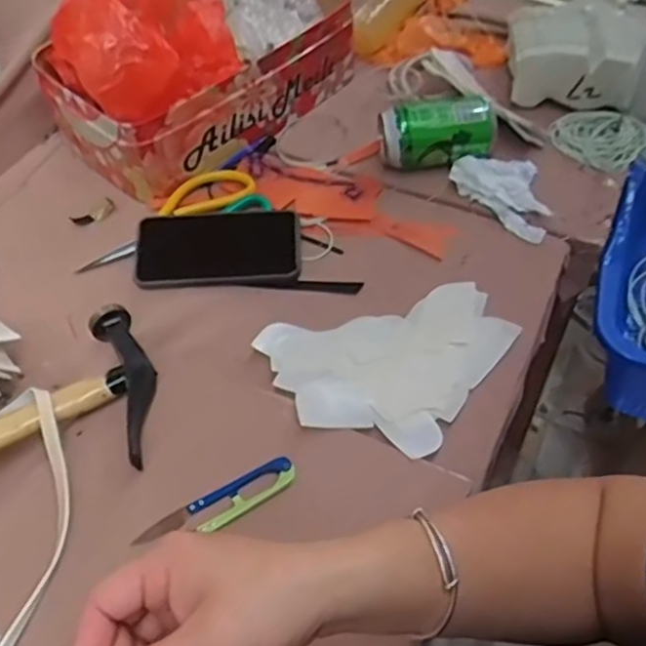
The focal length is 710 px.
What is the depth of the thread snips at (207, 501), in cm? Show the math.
Opposite edges: (132, 544), (290, 460)
Real size parallel to the image plane ≈ 12.7 cm
Size in the image = sqrt((290 - 132)^2 + (544 - 460)^2) = 179 px
Depth = focal length * real size / size in the image = 710 * 12.7 / 179 = 50.4 cm
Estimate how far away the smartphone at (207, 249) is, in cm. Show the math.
Opposite edges: (136, 252), (299, 245)
Real size parallel to the image plane ≈ 15.7 cm
Size in the image = sqrt((299 - 136)^2 + (252 - 245)^2) = 163 px
Depth = focal length * real size / size in the image = 710 * 15.7 / 163 = 68.4 cm
